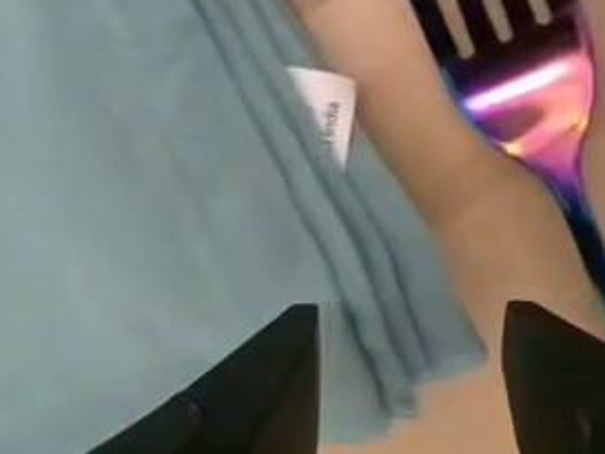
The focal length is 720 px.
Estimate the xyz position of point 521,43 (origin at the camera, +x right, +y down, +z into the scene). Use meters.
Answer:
(0.036, -0.030, 0.114)

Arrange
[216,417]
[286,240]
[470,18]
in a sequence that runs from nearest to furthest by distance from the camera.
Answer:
[216,417] → [470,18] → [286,240]

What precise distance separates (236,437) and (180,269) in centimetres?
8.3

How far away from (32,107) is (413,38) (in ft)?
0.252

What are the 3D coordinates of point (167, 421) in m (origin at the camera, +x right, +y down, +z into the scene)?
(-0.013, 0.019, 0.070)

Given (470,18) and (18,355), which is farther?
(18,355)

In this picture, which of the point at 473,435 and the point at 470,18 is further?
the point at 473,435

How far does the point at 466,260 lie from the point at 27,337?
0.096m

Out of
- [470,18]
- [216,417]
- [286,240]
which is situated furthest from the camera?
[286,240]

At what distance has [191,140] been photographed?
138 mm

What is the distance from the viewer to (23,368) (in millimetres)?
162

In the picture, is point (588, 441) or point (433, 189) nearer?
point (588, 441)

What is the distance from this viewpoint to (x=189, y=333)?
0.149m

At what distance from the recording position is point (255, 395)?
75mm

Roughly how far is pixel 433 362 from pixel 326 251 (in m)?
0.029

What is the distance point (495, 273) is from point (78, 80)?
3.44 inches

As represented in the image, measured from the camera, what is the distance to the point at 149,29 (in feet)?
0.444

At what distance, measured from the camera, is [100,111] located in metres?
0.142

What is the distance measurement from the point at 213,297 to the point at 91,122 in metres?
0.042

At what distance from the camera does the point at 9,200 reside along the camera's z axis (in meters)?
0.152

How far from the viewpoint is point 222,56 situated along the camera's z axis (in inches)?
5.21

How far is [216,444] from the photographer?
6.5cm

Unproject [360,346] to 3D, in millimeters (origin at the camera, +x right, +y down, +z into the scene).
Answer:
(11, 23, 139)
